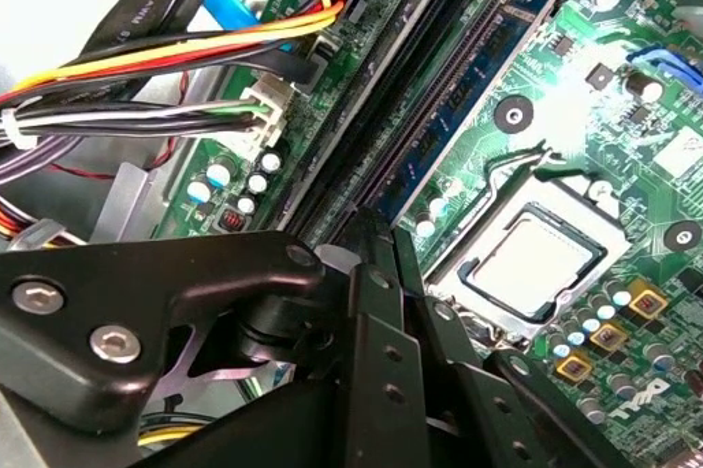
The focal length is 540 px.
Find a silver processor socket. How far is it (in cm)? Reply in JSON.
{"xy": [543, 237], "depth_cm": 18.3}
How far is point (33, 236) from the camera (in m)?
0.18
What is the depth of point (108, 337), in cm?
7.4
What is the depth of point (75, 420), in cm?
7.1
